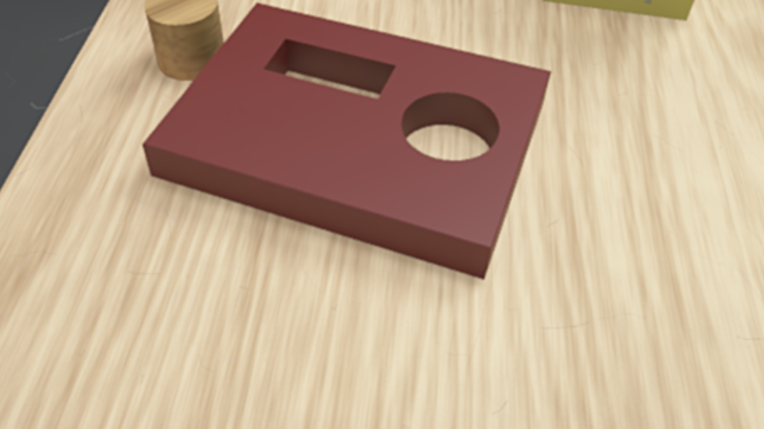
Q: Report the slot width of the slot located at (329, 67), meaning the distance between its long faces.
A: about 2.4 cm
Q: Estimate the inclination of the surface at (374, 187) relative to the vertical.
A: about 90°
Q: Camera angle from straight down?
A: about 40°
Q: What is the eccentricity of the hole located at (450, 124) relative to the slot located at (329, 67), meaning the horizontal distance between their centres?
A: about 6.3 cm
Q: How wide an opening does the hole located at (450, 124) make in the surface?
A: about 4.1 cm
